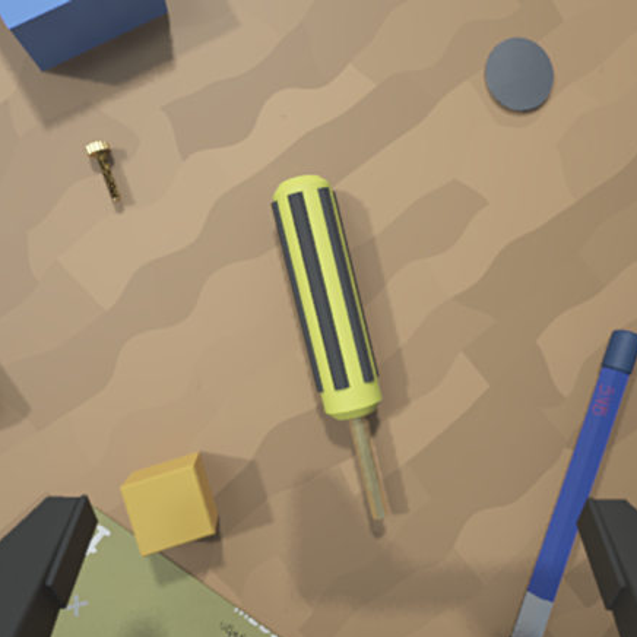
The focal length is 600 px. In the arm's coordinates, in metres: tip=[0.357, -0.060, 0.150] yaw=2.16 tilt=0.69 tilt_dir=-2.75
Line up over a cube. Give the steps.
Cube: pixel (170, 504)
Spot straight below the gripper: (305, 446)
Error right in the picture ~ -0.042 m
Error up in the picture ~ -0.012 m
Picture right, in the arm's axes = (cos(yaw), sin(yaw)) = (cos(2.16), sin(2.16)) = (-0.556, 0.831)
Picture up, in the arm's axes = (-sin(yaw), cos(yaw)) = (-0.831, -0.556)
Move = error right * picture right + error up * picture up = -0.042 * (-0.556, 0.831) + (-0.012) * (-0.831, -0.556) = (0.033, -0.028) m
Goal = tip + move = (0.357, -0.060) + (0.033, -0.028) = (0.390, -0.088) m
Length of the move = sqrt(0.033**2 + (-0.028)**2) = 0.043 m
Lined up before the move (within 0.02 m)? 0.043 >= 0.02, so no
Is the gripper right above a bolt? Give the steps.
Bolt: pixel (104, 165)
Spot straight below the gripper: (305, 446)
Error right in the picture ~ -0.063 m
Error up in the picture ~ 0.089 m
Picture right, in the arm's axes = (cos(yaw), sin(yaw)) = (cos(2.16), sin(2.16)) = (-0.556, 0.831)
Picture up, in the arm's axes = (-sin(yaw), cos(yaw)) = (-0.831, -0.556)
Move = error right * picture right + error up * picture up = -0.063 * (-0.556, 0.831) + 0.089 * (-0.831, -0.556) = (-0.039, -0.102) m
Goal = tip + move = (0.357, -0.060) + (-0.039, -0.102) = (0.318, -0.162) m
Length of the move = sqrt((-0.039)**2 + (-0.102)**2) = 0.109 m
Lined up (within 0.02 m)? 0.109 >= 0.02, so no
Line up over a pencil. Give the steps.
Pencil: pixel (567, 513)
Spot straight below the gripper: (305, 446)
Error right in the picture ~ 0.090 m
Error up in the picture ~ -0.024 m
Picture right, in the arm's axes = (cos(yaw), sin(yaw)) = (cos(2.16), sin(2.16)) = (-0.556, 0.831)
Picture up, in the arm's axes = (-sin(yaw), cos(yaw)) = (-0.831, -0.556)
Move = error right * picture right + error up * picture up = 0.090 * (-0.556, 0.831) + (-0.024) * (-0.831, -0.556) = (-0.030, 0.088) m
Goal = tip + move = (0.357, -0.060) + (-0.030, 0.088) = (0.327, 0.028) m
Length of the move = sqrt((-0.030)**2 + 0.088**2) = 0.093 m
Lined up before the move (within 0.02 m)? 0.093 >= 0.02, so no
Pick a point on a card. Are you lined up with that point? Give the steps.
Card: pixel (154, 633)
Spot straight below the gripper: (305, 446)
Error right in the picture ~ -0.049 m
Error up in the picture ~ -0.059 m
Picture right, in the arm's axes = (cos(yaw), sin(yaw)) = (cos(2.16), sin(2.16)) = (-0.556, 0.831)
Picture up, in the arm's axes = (-sin(yaw), cos(yaw)) = (-0.831, -0.556)
Move = error right * picture right + error up * picture up = -0.049 * (-0.556, 0.831) + (-0.059) * (-0.831, -0.556) = (0.076, -0.008) m
Goal = tip + move = (0.357, -0.060) + (0.076, -0.008) = (0.433, -0.068) m
Length of the move = sqrt(0.076**2 + (-0.008)**2) = 0.076 m
Lined up (within 0.02 m)? 0.076 >= 0.02, so no
